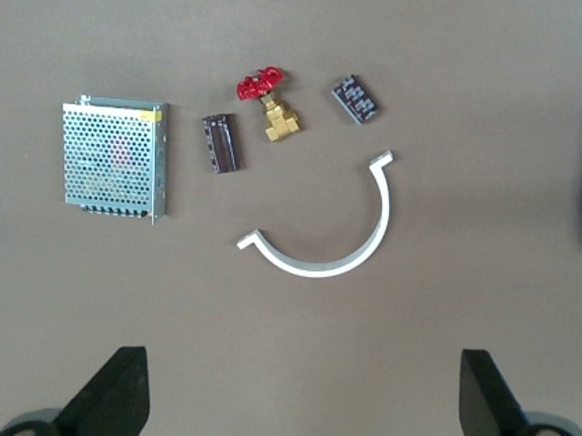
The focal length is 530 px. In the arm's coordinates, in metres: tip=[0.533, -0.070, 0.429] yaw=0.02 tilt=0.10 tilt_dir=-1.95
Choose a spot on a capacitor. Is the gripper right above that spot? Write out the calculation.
Capacitor: pixel (222, 143)
Where the gripper would land: (342, 164)
Error right in the picture ≈ -0.128 m
Error up in the picture ≈ 0.029 m
Picture right, in the arm's axes = (cos(yaw), sin(yaw)) = (cos(0.02), sin(0.02)) = (1.000, 0.020)
Picture up, in the arm's axes = (-sin(yaw), cos(yaw)) = (-0.020, 1.000)
Move = error right × picture right + error up × picture up = -0.128 × (1.000, 0.020) + 0.029 × (-0.020, 1.000) = (-0.129, 0.026) m
New position = tip + move = (0.533, -0.070) + (-0.129, 0.026) = (0.404, -0.044) m
Length of the move = √((-0.129)² + 0.026²) = 0.132 m
Lined up (within 0.02 m)? 0.132 ≥ 0.02, so no
